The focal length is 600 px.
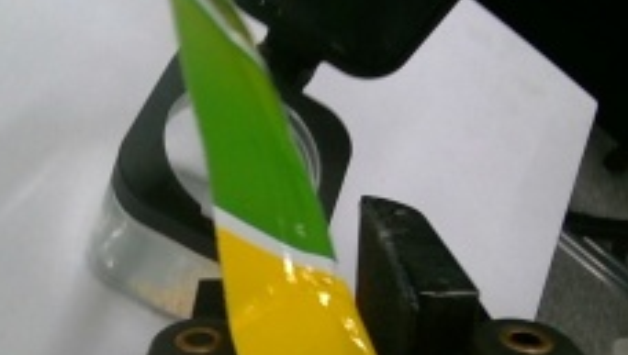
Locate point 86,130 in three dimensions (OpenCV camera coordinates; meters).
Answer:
(-0.105, -0.021, 0.272)

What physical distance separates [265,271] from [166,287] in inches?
6.60

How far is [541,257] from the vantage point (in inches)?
14.56

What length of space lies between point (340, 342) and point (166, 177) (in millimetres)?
123

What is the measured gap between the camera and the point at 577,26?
1.21 metres

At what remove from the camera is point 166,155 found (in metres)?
0.19

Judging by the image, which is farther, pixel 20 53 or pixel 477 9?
pixel 477 9

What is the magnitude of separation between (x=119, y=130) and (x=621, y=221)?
4.480 ft

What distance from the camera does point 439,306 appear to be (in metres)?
0.08

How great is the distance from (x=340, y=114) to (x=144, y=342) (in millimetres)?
174

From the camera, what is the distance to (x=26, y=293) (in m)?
0.23

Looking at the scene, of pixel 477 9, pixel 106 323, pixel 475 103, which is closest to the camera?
pixel 106 323

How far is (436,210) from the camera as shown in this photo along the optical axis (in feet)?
1.15

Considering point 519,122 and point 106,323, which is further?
point 519,122

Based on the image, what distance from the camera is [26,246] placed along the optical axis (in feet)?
0.77

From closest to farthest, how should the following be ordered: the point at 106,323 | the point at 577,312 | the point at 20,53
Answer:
the point at 106,323
the point at 20,53
the point at 577,312

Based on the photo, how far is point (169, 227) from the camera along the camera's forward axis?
0.18 m

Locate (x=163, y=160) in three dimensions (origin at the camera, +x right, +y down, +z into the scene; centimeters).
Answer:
(-4.8, -0.5, 18.7)

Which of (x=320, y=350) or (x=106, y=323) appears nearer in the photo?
(x=320, y=350)

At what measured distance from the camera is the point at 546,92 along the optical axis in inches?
17.63

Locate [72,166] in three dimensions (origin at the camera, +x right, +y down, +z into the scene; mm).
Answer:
(-108, -5, 260)

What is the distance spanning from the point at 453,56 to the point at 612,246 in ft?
4.16

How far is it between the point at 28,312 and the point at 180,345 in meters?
0.18
